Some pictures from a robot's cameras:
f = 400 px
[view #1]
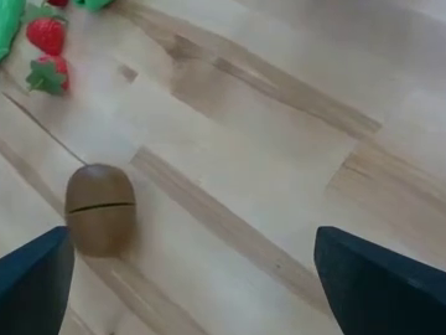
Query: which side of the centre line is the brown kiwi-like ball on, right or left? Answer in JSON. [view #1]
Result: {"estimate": "left"}
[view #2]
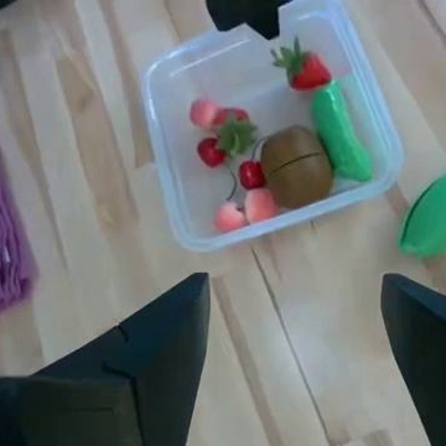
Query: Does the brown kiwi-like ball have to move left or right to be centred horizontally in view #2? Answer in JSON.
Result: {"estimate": "left"}
